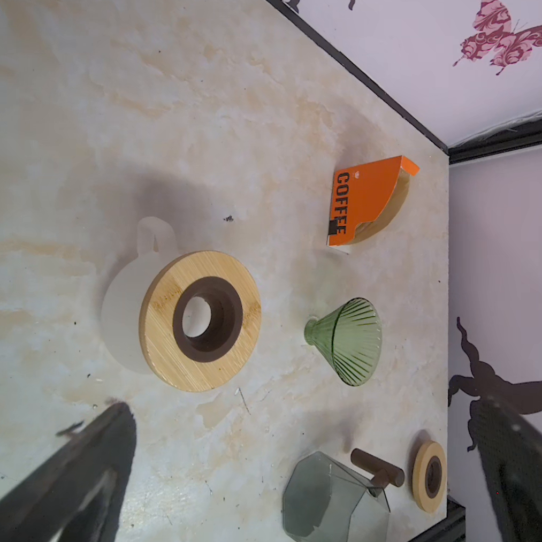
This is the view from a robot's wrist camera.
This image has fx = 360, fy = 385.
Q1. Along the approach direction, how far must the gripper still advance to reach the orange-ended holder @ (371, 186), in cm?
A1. Along where the gripper points, the separation between its tips and the orange-ended holder @ (371, 186) is 40 centimetres.

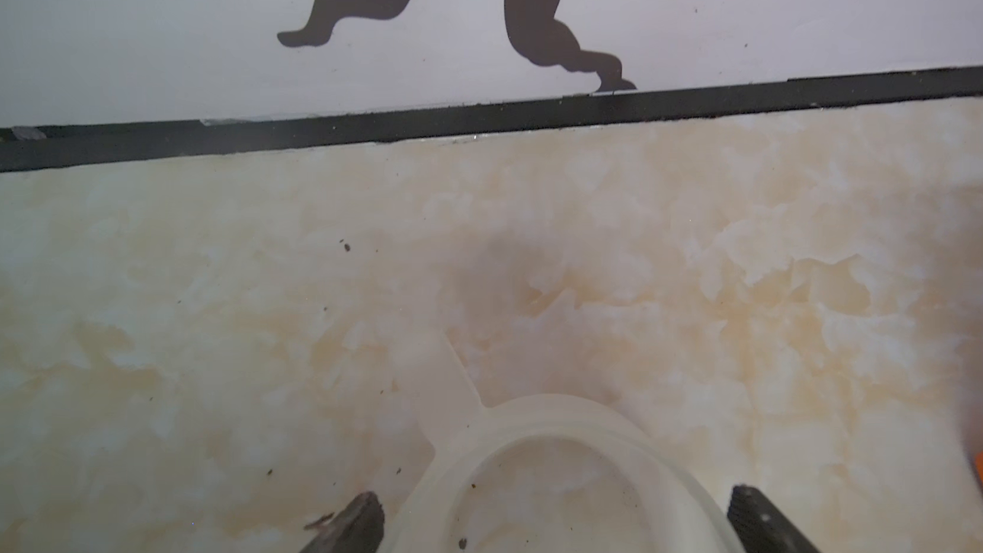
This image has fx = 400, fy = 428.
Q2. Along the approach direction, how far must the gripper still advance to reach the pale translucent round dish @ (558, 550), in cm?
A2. Along where the gripper points, the separation between its tips and the pale translucent round dish @ (558, 550) is 3 centimetres.

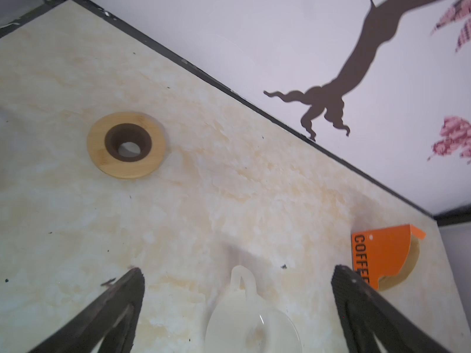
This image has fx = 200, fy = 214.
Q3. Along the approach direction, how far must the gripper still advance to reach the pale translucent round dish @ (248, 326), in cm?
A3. Along where the gripper points, the separation between its tips and the pale translucent round dish @ (248, 326) is 10 centimetres.

